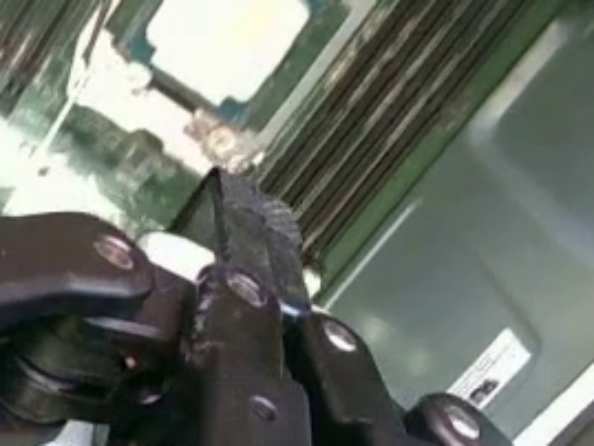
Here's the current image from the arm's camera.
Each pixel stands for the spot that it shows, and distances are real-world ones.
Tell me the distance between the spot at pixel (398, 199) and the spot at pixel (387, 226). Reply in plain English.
The straight-line distance between the spot at pixel (398, 199) and the spot at pixel (387, 226) is 0.4 inches.

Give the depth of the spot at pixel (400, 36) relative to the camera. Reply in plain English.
The camera is separated from the spot at pixel (400, 36) by 12.3 inches.

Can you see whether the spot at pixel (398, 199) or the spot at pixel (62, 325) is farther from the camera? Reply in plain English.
Ranking the spot at pixel (398, 199) and the spot at pixel (62, 325) by depth, the farther comes out as the spot at pixel (398, 199).

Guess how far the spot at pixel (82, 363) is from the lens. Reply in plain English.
Looking through the camera, the spot at pixel (82, 363) is about 4.3 inches away.

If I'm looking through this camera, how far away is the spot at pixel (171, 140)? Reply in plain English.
Seen from the camera, the spot at pixel (171, 140) lies at a depth of 12.2 inches.

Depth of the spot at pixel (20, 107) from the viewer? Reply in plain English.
Looking through the camera, the spot at pixel (20, 107) is about 12.0 inches away.

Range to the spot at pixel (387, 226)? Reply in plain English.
The depth at the spot at pixel (387, 226) is 13.2 inches.

